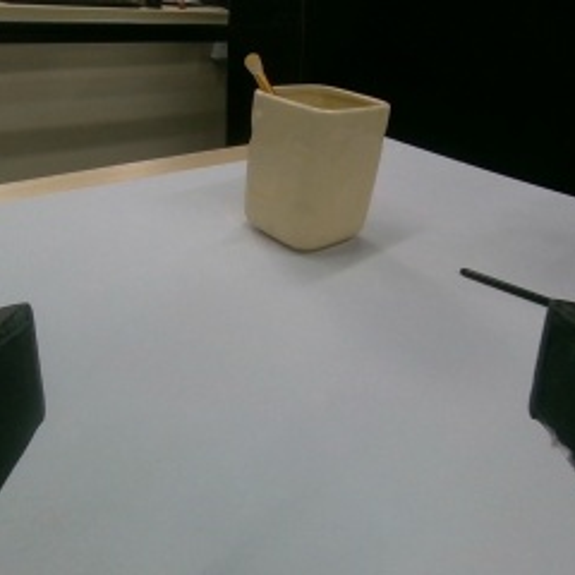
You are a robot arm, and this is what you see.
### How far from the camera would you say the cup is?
approx. 0.353 m

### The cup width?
approx. 0.100 m

